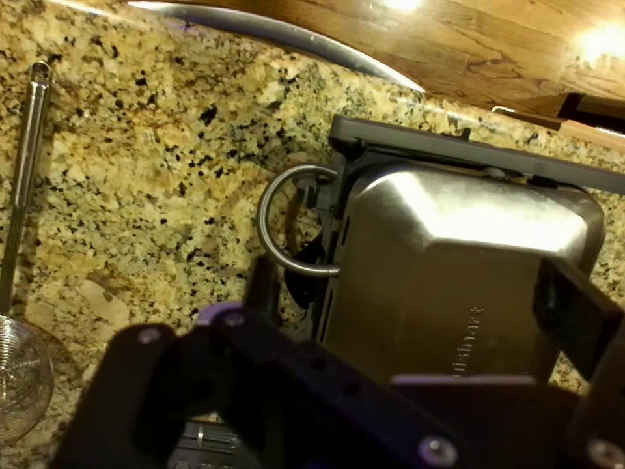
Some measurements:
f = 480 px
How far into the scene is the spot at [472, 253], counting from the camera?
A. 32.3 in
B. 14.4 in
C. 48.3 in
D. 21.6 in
B. 14.4 in
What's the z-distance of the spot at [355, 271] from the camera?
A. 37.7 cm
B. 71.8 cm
A. 37.7 cm
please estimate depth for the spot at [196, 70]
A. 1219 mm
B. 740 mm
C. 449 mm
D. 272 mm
C. 449 mm
